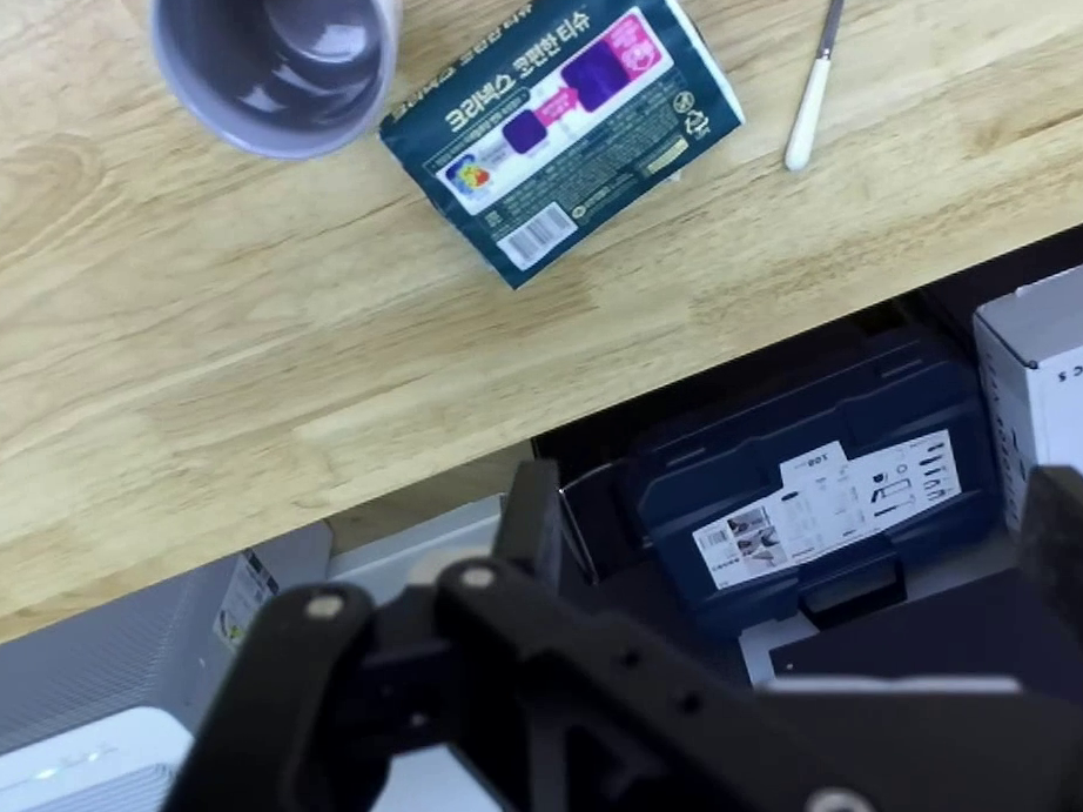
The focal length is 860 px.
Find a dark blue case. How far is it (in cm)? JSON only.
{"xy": [896, 393], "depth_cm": 87.2}
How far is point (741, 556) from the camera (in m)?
0.959
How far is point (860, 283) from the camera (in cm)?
54.6
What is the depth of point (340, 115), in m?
0.358
